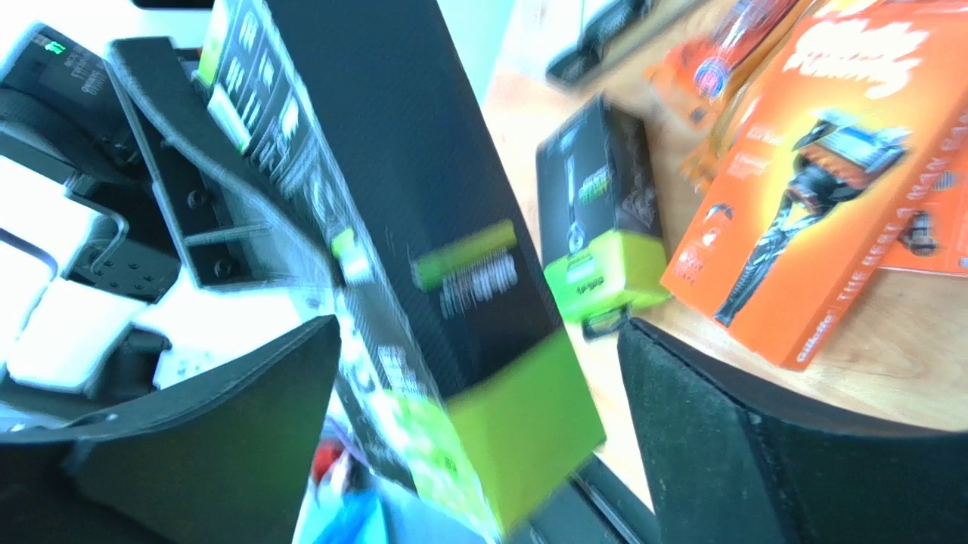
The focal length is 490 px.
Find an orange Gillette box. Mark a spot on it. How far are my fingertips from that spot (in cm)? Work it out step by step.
Where the fingertips would meet: at (475, 326), depth ~ 14.9 cm
Orange Gillette box: at (855, 131), depth ~ 24.2 cm
Ahead = object depth - fingertip depth = 24.2 - 14.9 = 9.3 cm
Right of the fingertips ~ 19.0 cm
Down from the fingertips ~ -8.7 cm
Straight-line distance = sqrt(ahead**2 + right**2 + down**2) = sqrt(9.3**2 + 19.0**2 + (-8.7)**2) = 22.9 cm
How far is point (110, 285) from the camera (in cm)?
31.3
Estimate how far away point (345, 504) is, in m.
0.826
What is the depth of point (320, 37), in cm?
13.0
